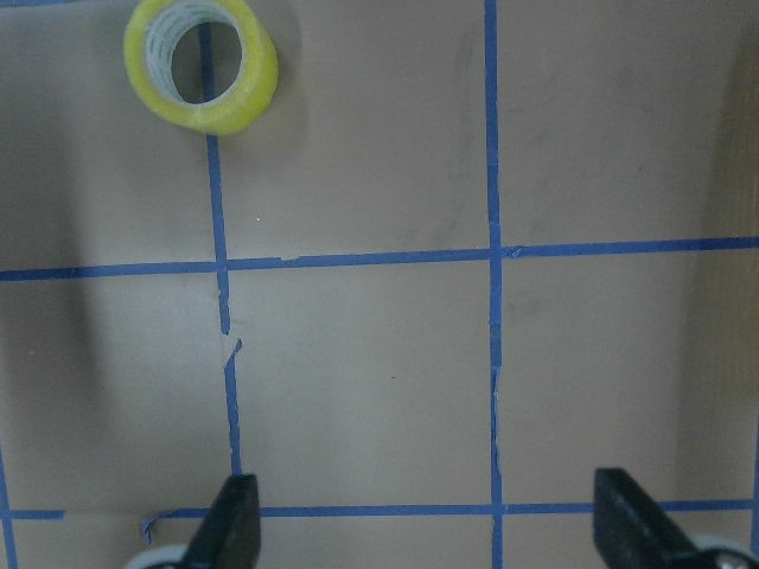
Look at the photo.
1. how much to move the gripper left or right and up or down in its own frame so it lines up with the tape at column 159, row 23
Shift 18.9 cm to the left and 23.5 cm up.
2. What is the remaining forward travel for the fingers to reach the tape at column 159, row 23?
Still 29.4 cm.
